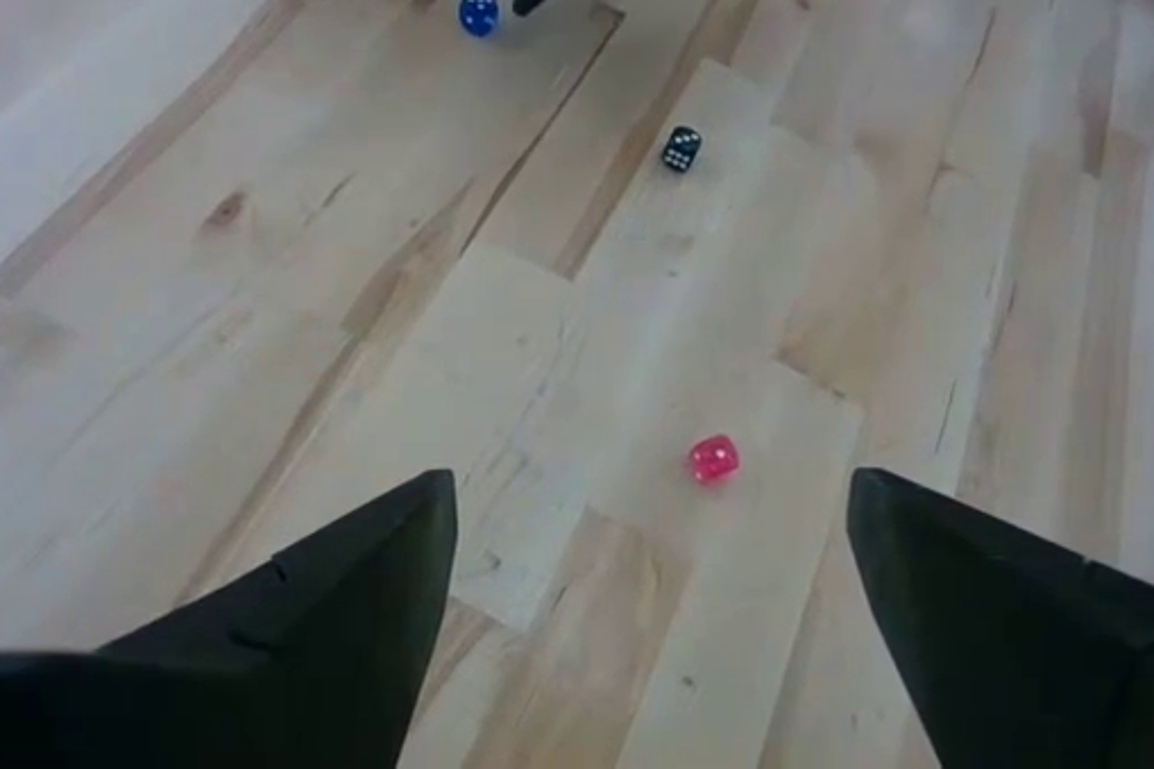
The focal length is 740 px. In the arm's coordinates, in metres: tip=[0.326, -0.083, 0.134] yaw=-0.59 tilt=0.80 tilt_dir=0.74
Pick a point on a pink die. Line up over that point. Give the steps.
Pink die: at (713, 461)
Going straight down, the gripper lands at: (521, 606)
Offset right in the picture ~ 0.067 m
Offset up in the picture ~ 0.050 m
Picture right, in the arm's axes = (cos(yaw), sin(yaw)) = (cos(-0.59), sin(-0.59)) = (0.831, -0.556)
Picture up, in the arm's axes = (-sin(yaw), cos(yaw)) = (0.556, 0.831)
Move = offset right * picture right + offset up * picture up = 0.067 * (0.831, -0.556) + 0.050 * (0.556, 0.831) = (0.083, 0.004) m
New position = tip + move = (0.326, -0.083) + (0.083, 0.004) = (0.409, -0.079) m
Distance to move = sqrt(0.083**2 + 0.004**2) = 0.083 m
Lined up before moving (within 0.02 m)? 0.083 >= 0.02, so no
